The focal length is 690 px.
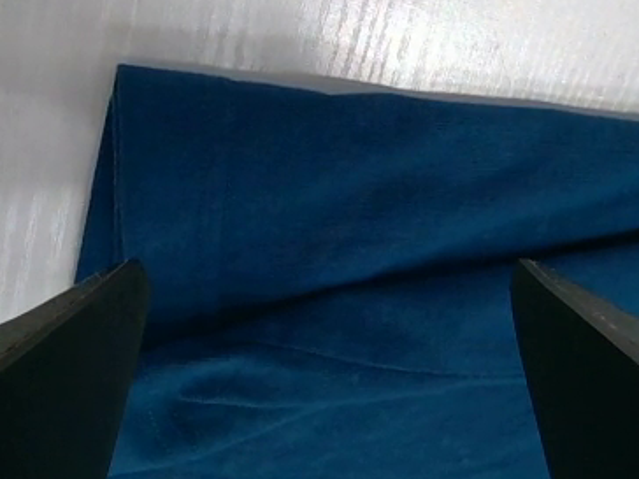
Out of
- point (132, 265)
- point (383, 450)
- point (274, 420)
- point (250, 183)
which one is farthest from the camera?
point (383, 450)

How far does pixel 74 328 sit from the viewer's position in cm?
11.2

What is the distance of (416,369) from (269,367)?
0.049m

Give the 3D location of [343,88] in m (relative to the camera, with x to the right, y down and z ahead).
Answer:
(0.006, -0.039, 0.175)

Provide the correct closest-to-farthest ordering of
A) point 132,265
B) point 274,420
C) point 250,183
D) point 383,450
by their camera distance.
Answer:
point 132,265, point 250,183, point 274,420, point 383,450

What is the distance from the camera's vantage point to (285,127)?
0.172 m

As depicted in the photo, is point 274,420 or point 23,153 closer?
point 23,153

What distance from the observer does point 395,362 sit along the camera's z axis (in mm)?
204

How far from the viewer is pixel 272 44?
0.165m

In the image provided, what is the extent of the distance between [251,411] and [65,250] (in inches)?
2.71

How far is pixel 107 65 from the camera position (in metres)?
0.158

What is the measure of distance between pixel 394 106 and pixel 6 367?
0.117 meters

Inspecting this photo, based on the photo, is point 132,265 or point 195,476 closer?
point 132,265

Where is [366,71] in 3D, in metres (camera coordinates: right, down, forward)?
(0.012, -0.043, 0.174)

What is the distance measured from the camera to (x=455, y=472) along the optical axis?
0.805 feet

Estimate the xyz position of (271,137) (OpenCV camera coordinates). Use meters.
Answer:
(-0.012, -0.026, 0.172)

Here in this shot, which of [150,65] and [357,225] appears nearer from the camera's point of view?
[150,65]

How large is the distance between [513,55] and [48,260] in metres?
0.133

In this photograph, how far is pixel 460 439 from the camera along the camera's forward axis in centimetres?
23.8

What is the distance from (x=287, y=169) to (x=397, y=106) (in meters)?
0.033

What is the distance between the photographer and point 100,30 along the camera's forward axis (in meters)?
0.154

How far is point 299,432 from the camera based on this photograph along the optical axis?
218mm

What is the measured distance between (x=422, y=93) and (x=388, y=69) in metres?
0.012
